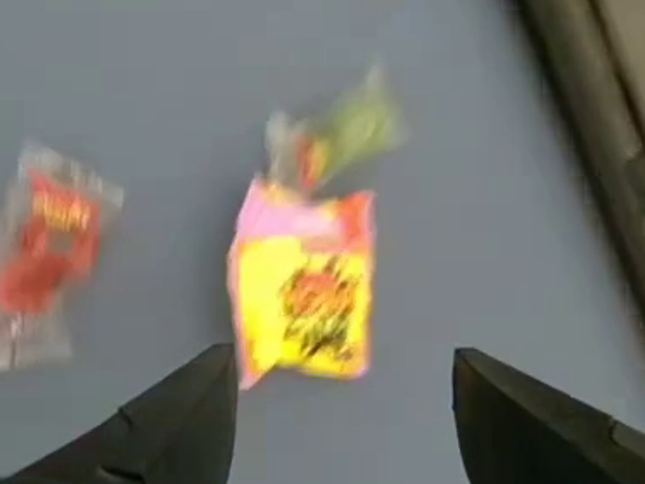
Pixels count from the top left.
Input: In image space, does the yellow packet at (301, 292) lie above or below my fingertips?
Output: above
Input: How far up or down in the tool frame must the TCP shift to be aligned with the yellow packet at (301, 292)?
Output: down: 3.0 cm
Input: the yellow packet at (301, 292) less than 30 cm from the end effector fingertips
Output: yep
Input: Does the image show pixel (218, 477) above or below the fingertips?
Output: below
